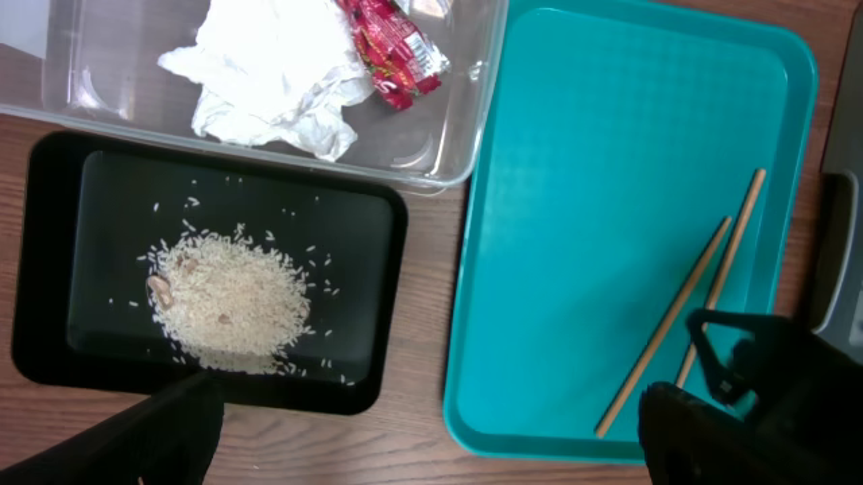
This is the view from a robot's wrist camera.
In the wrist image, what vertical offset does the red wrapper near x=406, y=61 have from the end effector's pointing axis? 2.0 inches up
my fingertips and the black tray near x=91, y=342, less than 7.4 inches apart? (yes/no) no
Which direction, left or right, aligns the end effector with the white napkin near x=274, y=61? left
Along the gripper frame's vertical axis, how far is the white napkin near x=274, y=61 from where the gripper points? 2.0 inches up
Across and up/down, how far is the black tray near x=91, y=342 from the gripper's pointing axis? 11.2 inches left, 6.3 inches down
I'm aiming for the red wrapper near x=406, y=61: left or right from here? left
